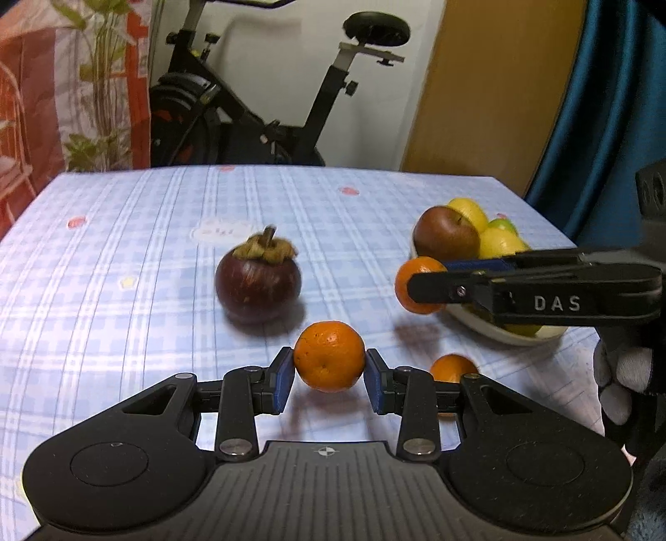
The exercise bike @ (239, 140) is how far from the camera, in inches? 40.1 inches
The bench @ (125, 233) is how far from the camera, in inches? 10.8 inches
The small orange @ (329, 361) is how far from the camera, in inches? 5.3 inches
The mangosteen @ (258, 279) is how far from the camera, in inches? 7.4 inches
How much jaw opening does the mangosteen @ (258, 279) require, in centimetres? 5.8 centimetres
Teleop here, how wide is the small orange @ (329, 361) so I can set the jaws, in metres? 0.033 metres
